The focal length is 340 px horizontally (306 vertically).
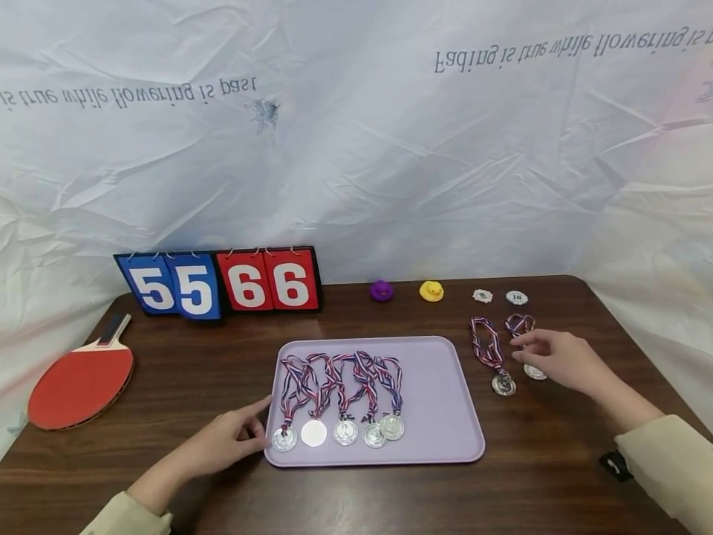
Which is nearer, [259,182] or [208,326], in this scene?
[259,182]

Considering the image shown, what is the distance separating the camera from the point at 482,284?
28.87 inches

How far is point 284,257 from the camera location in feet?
1.982

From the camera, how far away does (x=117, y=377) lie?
0.555 metres

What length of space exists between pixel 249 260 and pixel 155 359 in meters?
0.258

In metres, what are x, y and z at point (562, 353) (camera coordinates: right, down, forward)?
(0.265, 0.123, 0.455)

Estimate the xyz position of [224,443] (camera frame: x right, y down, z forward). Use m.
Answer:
(-0.157, 0.233, 0.406)

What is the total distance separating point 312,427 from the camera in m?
0.499

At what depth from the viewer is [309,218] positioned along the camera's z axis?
0.589 metres

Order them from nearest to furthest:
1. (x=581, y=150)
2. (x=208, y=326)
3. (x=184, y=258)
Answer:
(x=581, y=150) < (x=184, y=258) < (x=208, y=326)

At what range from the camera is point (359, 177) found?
20.79 inches

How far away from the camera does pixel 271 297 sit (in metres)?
0.651

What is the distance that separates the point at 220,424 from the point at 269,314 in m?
0.291

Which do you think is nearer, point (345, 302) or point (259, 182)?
point (259, 182)

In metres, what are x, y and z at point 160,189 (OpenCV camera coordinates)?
(-0.303, -0.134, 0.517)

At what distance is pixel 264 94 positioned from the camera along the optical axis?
0.441 metres

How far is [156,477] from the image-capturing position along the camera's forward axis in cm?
35.6

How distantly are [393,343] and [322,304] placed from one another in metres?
0.179

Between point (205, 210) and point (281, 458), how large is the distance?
44.8cm

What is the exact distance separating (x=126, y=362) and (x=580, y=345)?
0.705 meters

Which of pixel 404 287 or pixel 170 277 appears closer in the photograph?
pixel 170 277

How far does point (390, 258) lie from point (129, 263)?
480 millimetres

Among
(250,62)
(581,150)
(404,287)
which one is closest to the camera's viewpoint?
(250,62)
